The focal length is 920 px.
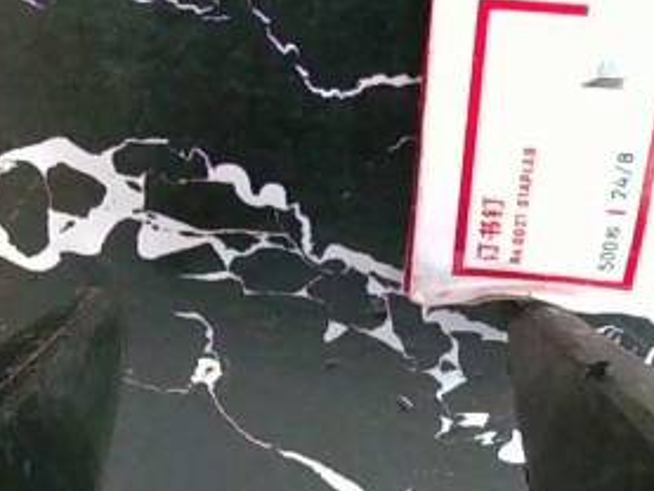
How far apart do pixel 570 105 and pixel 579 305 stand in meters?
0.032

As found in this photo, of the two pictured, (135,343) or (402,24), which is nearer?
(402,24)

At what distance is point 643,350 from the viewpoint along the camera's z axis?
0.153 m

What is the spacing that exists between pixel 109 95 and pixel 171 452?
0.071 meters

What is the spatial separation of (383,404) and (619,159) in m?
0.063

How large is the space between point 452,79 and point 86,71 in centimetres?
5.9

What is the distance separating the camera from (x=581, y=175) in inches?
5.12

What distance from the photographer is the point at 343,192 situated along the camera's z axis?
148mm

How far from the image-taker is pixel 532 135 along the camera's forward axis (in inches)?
5.06

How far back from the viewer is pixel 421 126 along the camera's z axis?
13.1 centimetres

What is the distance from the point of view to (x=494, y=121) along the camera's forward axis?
0.128 metres

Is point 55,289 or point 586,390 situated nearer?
point 586,390

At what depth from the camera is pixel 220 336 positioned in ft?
0.540

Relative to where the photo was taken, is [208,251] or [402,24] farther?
[208,251]

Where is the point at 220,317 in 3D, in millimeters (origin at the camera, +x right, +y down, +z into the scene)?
(-19, 13, 163)

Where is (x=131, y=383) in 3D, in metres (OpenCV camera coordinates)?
(-0.036, 0.026, 0.172)

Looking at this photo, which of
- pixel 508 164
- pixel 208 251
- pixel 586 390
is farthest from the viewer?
pixel 208 251

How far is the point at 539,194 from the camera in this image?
13.2 cm

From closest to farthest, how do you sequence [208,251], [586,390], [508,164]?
[586,390] < [508,164] < [208,251]

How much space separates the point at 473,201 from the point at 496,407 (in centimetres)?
4.5

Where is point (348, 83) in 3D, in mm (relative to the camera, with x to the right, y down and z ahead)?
(3, -25, 140)

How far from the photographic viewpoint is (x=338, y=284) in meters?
0.156

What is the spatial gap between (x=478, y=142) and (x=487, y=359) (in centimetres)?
4.5
